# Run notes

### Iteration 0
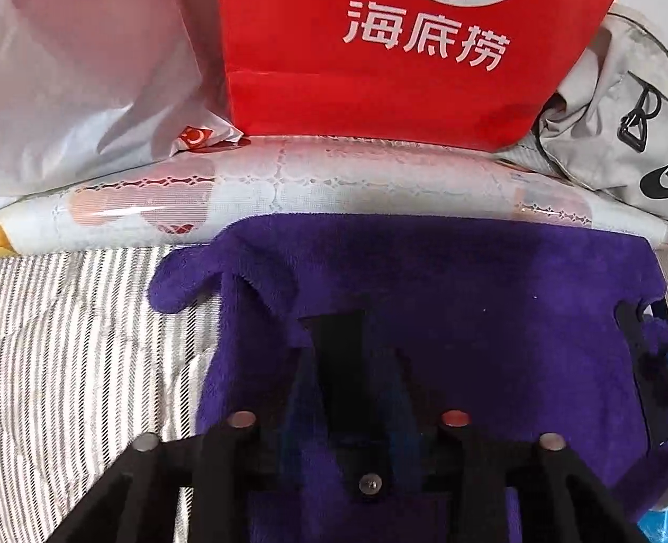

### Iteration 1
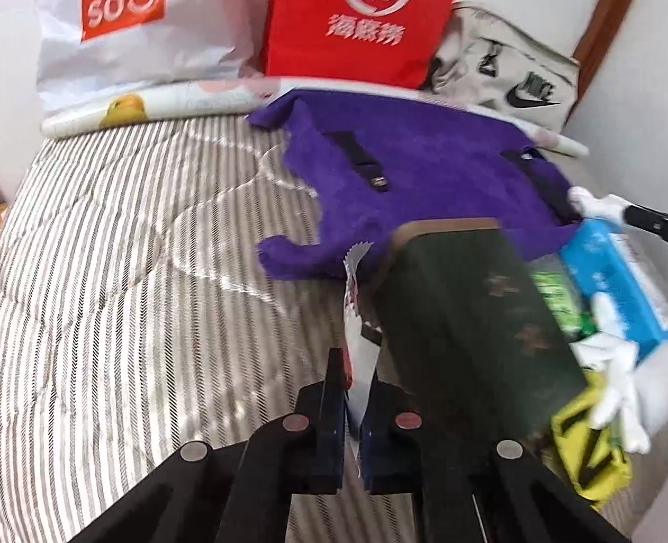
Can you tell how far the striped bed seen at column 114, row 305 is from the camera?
16.6 cm

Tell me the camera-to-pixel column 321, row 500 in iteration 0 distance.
11.9 cm

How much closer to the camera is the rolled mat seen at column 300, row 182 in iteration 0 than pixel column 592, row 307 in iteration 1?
8.2 cm

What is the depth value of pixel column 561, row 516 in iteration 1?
3.8 cm

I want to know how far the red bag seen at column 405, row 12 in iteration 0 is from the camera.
12.5 cm

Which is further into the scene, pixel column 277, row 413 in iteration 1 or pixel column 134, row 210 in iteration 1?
pixel column 134, row 210 in iteration 1

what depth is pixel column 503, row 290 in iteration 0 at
17.4 cm

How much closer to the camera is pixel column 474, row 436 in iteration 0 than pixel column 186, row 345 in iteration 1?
10.0 cm

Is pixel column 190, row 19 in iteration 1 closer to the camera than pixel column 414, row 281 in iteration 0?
no

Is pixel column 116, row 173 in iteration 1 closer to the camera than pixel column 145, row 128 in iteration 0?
no

